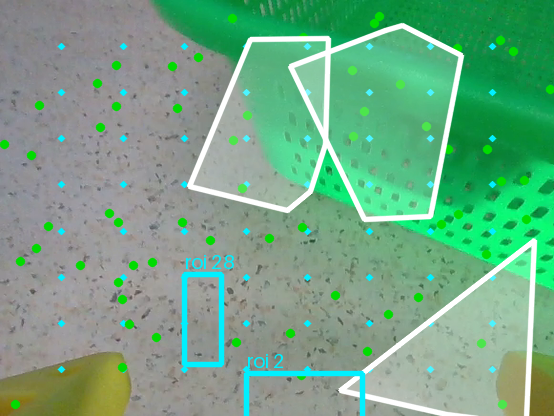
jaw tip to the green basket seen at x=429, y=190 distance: 3.3 in
